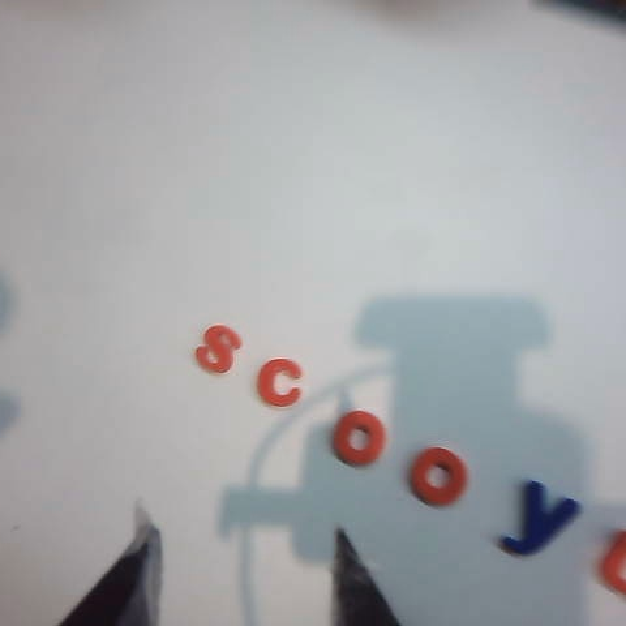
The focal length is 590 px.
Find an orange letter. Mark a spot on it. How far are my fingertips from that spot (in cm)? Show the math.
Where the fingertips would meet: pixel (244, 542), depth ≈ 9.6 cm
Orange letter: pixel (221, 339), depth ≈ 31.5 cm
Ahead = object depth - fingertip depth = 31.5 - 9.6 = 21.9 cm
Right of the fingertips ≈ -3.3 cm
Down from the fingertips ≈ -2.2 cm
Distance = sqrt(ahead^2 + right^2 + down^2) = sqrt(21.9^2 + (-3.3)^2 + (-2.2)^2) = 22.3 cm
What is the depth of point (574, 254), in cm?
29.9
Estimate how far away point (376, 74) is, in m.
0.346
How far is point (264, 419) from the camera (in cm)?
30.2
